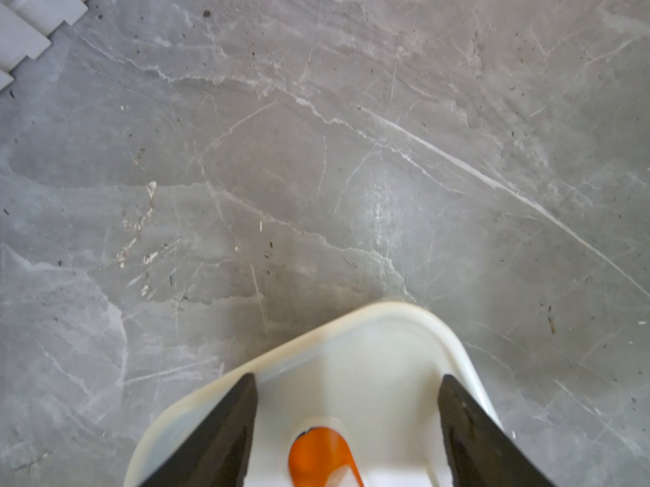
What's the z-distance of the point at <561, 370> from the camera, in centimeters? Answer in JSON. Answer: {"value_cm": 19.2}
Tell me the distance between the point at <36, 470> and the point at <477, 279>. Give it in centimeters. Answer in JSON. Answer: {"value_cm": 32.6}
In this picture, how far from the camera is the point at <29, 77>, in centimeters? Answer in JSON. Answer: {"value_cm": 21.5}
Along the viewing direction, how far away is the point at <297, 144>, in centimeters? Answer in JSON. Answer: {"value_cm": 20.8}
